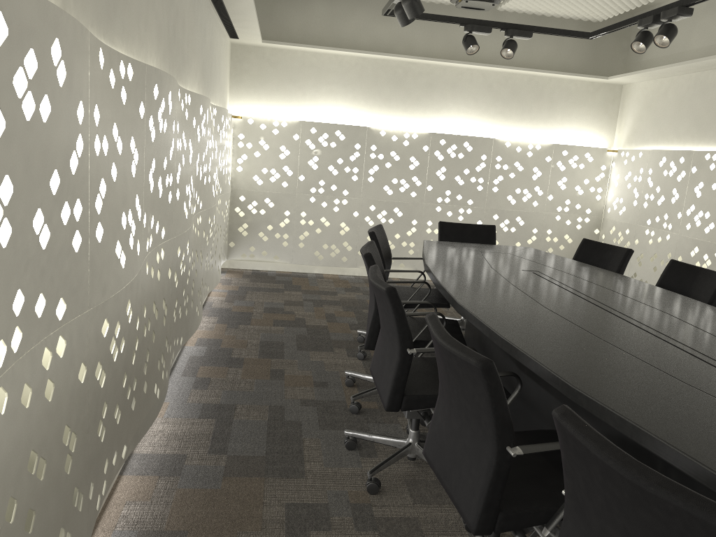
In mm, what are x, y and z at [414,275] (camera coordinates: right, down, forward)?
(559, 72, 6087)

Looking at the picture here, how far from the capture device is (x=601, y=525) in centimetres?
110

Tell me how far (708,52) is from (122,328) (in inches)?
191

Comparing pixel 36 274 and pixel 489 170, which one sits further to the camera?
pixel 489 170

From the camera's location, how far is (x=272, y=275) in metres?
5.68

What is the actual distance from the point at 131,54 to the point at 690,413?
193 centimetres

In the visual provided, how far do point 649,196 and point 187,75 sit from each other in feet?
13.1

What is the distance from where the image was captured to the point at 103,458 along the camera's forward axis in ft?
5.85

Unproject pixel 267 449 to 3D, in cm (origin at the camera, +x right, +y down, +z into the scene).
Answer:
(-36, 72, 246)

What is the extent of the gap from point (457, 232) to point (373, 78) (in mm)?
2053

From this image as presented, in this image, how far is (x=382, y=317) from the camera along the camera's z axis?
89.2 inches

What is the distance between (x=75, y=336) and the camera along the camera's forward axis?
145cm

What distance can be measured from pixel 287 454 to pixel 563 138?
4663 millimetres

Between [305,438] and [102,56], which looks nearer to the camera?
[102,56]

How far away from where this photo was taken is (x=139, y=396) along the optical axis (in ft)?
7.15

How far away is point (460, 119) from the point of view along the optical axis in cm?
584

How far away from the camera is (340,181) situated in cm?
569

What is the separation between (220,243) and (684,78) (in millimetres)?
3980

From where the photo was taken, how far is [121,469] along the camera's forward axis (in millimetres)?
2230

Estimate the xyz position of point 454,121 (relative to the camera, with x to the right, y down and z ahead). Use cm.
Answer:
(90, -138, 583)

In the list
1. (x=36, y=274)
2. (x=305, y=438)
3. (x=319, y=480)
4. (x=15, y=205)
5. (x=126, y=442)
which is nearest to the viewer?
(x=15, y=205)

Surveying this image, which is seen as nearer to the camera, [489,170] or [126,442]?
[126,442]

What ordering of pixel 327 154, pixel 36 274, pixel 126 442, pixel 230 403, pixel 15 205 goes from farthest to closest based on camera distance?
1. pixel 327 154
2. pixel 230 403
3. pixel 126 442
4. pixel 36 274
5. pixel 15 205
